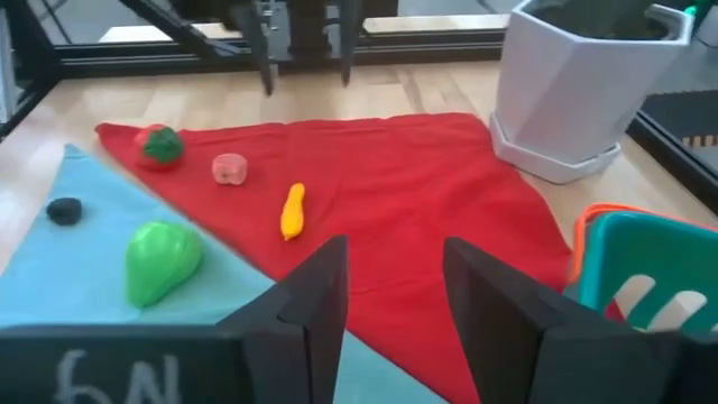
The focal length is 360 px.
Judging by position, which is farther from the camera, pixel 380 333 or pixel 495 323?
pixel 380 333

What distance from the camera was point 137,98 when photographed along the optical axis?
473 mm

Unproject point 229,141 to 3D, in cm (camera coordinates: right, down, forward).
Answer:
(-14.1, -6.3, 39.6)

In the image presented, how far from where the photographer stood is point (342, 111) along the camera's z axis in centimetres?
45.3

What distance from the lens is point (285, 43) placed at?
51.9 centimetres

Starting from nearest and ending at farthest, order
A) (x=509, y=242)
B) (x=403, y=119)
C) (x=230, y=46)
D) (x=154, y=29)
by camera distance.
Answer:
1. (x=509, y=242)
2. (x=403, y=119)
3. (x=230, y=46)
4. (x=154, y=29)

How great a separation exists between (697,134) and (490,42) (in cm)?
200.2

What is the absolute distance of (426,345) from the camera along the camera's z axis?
24.4cm

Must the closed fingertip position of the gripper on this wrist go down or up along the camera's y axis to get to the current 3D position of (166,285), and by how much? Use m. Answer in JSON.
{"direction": "down", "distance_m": 0.042}

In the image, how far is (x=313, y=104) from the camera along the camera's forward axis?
463 mm

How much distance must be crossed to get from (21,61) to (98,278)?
0.393 m

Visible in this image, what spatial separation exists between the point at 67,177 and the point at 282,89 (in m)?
0.261

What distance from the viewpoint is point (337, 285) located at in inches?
3.39

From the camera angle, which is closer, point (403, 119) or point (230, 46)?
point (403, 119)

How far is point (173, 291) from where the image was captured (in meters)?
0.268

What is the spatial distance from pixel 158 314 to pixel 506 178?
1.054 feet

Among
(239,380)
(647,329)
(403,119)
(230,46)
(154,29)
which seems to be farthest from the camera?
(154,29)

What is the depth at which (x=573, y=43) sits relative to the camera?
27.0cm

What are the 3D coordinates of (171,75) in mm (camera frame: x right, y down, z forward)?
(-267, -177, 515)

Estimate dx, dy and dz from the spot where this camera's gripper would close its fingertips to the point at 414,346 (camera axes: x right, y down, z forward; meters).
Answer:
(0.027, 0.079, 0.135)

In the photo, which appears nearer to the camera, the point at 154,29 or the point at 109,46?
the point at 109,46

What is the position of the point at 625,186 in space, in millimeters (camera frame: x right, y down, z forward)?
(268, -13, 362)

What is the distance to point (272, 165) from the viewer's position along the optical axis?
370 mm

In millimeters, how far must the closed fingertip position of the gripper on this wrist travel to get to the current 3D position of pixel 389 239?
200

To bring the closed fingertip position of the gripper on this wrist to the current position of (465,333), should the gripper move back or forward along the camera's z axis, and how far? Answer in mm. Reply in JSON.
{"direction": "back", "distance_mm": 18}

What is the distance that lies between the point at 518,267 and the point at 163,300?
0.271 metres

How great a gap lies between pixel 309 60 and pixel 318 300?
0.501 meters
